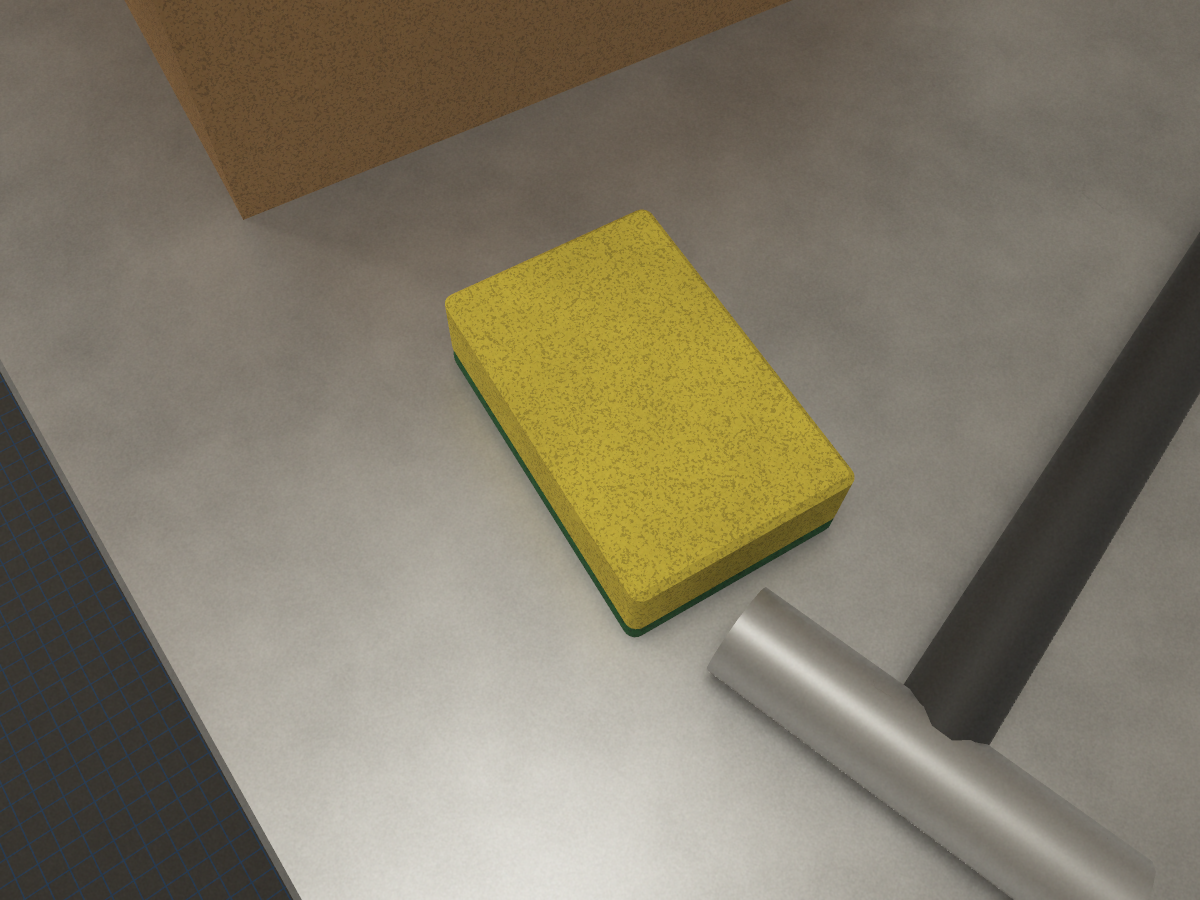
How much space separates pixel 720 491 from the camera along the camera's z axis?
278mm

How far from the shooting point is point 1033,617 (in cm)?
27.2

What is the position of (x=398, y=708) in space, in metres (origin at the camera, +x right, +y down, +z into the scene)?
(-0.053, 0.069, 0.282)

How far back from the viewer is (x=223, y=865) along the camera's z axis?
0.912 metres

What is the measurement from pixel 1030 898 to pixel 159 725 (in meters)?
0.888

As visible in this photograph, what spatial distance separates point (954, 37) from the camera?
40.6 centimetres

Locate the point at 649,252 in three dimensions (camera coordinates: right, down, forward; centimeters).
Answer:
(1.5, -5.8, 31.4)

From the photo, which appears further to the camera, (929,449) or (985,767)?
(929,449)

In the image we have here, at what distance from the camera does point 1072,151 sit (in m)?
0.380

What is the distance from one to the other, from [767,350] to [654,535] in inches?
3.67

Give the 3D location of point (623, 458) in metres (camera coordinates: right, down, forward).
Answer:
(0.006, 0.002, 0.282)

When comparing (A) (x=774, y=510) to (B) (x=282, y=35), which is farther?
(B) (x=282, y=35)

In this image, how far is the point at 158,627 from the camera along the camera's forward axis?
0.952 feet

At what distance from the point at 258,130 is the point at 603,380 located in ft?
0.455

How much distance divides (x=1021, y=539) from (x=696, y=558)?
90 mm

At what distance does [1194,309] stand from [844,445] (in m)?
0.111

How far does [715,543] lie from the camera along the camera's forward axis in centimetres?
27.1

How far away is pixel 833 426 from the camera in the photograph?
1.066 feet

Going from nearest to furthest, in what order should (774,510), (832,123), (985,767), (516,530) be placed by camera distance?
(985,767) < (774,510) < (516,530) < (832,123)

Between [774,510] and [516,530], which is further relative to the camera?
[516,530]

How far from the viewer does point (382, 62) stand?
334mm

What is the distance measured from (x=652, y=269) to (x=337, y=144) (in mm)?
120

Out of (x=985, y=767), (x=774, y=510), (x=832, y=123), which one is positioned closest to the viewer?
(x=985, y=767)
